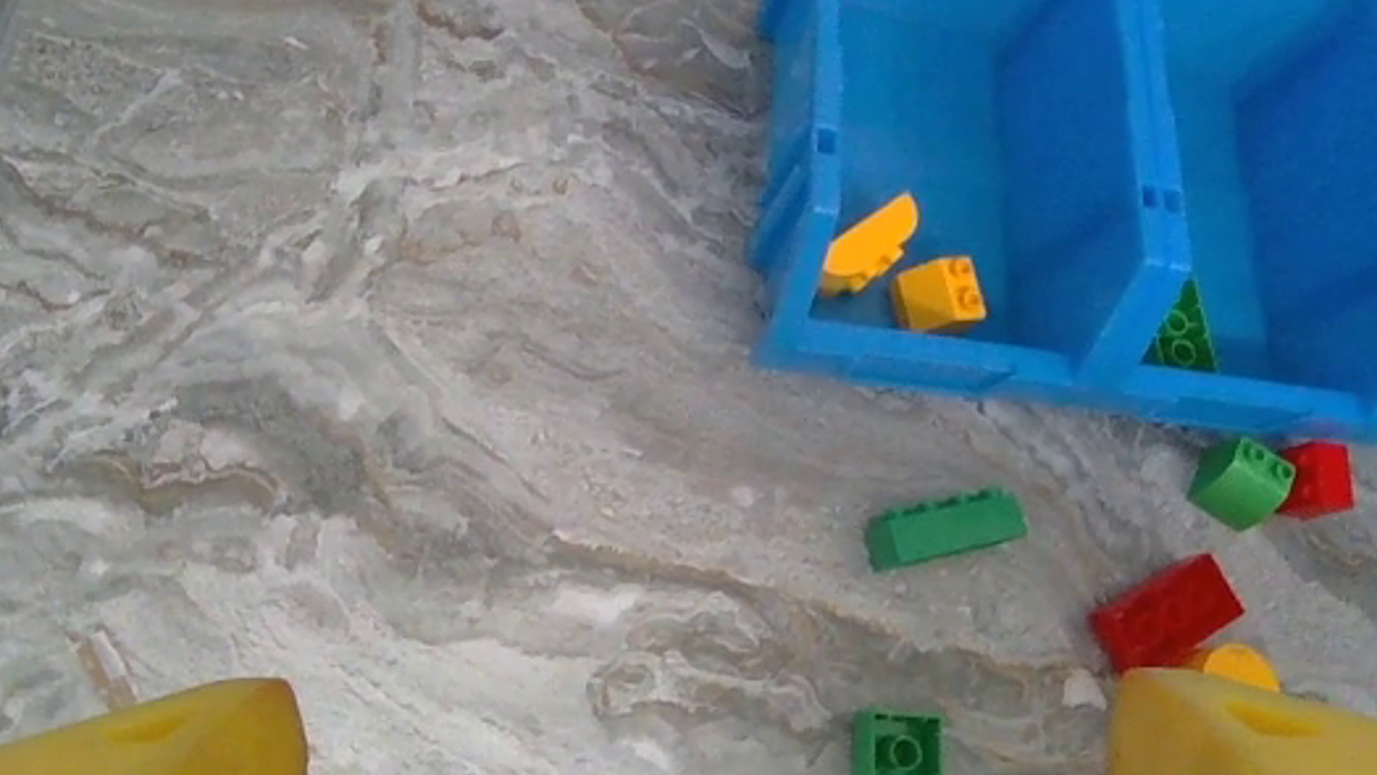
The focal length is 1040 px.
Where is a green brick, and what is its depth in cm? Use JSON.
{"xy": [894, 771], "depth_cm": 42.3}
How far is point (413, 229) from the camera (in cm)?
47.7
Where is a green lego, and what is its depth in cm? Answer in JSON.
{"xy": [1239, 487], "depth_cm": 49.7}
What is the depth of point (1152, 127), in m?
0.442
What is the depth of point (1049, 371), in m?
0.456
